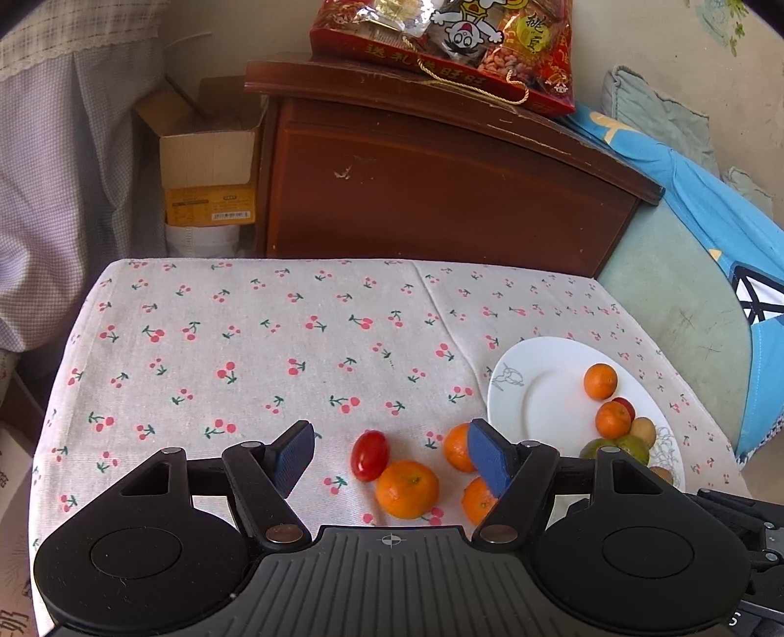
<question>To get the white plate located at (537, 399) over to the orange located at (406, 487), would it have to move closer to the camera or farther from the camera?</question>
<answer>Closer.</answer>
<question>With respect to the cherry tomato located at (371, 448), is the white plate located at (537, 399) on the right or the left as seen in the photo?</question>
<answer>Right.</answer>
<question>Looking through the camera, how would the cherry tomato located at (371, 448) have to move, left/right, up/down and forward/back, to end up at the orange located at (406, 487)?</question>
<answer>Right 18 millimetres, down 15 millimetres, back 19 millimetres.</answer>
